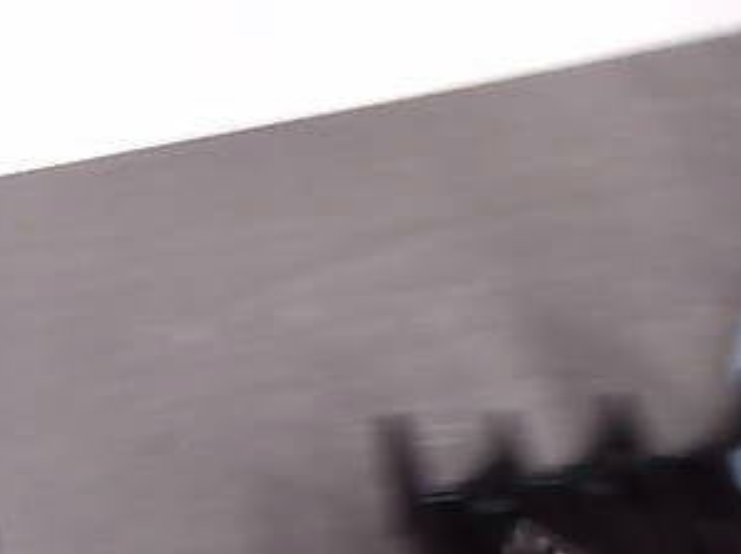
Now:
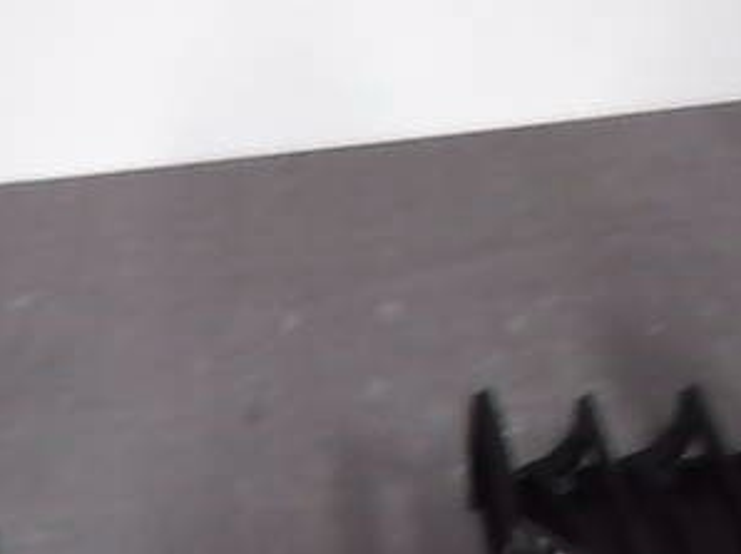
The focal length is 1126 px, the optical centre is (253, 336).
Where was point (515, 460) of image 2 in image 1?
[444, 479]
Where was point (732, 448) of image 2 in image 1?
[669, 449]
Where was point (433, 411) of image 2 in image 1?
[353, 424]
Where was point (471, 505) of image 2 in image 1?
[401, 531]
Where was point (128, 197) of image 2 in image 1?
[13, 204]
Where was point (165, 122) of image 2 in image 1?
[46, 119]
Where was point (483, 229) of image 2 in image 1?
[395, 213]
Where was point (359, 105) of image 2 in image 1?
[254, 85]
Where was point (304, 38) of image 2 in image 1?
[187, 18]
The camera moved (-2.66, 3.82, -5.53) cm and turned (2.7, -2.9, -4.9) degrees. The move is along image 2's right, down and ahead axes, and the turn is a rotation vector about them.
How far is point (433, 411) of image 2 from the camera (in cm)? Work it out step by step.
Same point in image 1: (353, 424)
Lens distortion: small
With the camera's turn undone = (353, 424) rotated by (-2.7, 2.9, 4.9) degrees = (401, 489)
Parallax in y = 489 - 411 = 78 px
Pixels from centre = 489 - 336 = 153 px
Depth = (focal length * move down - pixels from centre * move ahead) / parallax = (1126 * 3.82 - 153 * (-5.53)) / 78 = (4301.32 - (-846.09)) / 78 = 5147.41 / 78 = 66.0 cm
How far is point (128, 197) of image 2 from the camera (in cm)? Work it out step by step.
Same point in image 1: (13, 204)
Lens distortion: small
With the camera's turn undone = (13, 204) rotated by (-2.7, 2.9, 4.9) degrees = (83, 241)
Parallax in x = 83 - 128 = -45 px
Pixels from centre = 83 - 253 = -170 px
Depth = (focal length * move right - pixels from centre * move ahead) / parallax = (1126 * (-2.66) - (-170) * (-5.53)) / (-45) = (-2995.16 - 940.1) / (-45) = -3935.26 / (-45) = 87.5 cm
